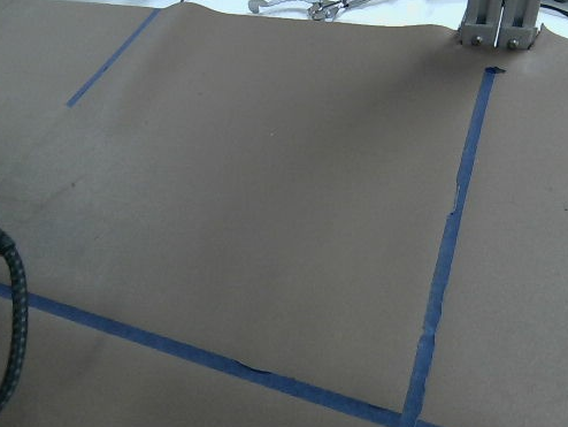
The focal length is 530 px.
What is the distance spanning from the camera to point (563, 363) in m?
0.316

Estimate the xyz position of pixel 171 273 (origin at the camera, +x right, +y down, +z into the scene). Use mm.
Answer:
(-84, 45, 397)

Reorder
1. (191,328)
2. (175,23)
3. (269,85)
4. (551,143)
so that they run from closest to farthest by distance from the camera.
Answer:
(191,328)
(551,143)
(269,85)
(175,23)

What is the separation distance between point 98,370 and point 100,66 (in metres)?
0.369

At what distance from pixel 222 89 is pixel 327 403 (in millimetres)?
335

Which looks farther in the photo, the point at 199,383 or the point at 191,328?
the point at 191,328

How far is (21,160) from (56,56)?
0.174m

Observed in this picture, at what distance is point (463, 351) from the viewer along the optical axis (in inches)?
12.92

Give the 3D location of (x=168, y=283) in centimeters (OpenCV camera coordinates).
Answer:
(-8.5, 5.2, 39.1)

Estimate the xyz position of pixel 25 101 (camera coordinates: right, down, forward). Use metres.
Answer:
(-0.276, -0.119, 0.567)

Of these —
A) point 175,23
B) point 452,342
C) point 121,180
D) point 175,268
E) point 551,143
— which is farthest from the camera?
point 175,23

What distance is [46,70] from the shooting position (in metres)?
0.602

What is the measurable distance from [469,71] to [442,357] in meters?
0.291

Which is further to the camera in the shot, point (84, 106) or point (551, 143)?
point (84, 106)

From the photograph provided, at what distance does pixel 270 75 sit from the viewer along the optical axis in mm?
539

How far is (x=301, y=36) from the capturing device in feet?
1.898

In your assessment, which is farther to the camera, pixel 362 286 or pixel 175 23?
pixel 175 23

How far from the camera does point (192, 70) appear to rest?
0.564 metres

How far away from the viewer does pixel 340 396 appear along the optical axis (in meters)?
0.320

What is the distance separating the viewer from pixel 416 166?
43.4 cm

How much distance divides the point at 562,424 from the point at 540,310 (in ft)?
0.236

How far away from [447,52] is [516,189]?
0.185 metres

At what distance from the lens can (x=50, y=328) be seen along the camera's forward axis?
0.379 m
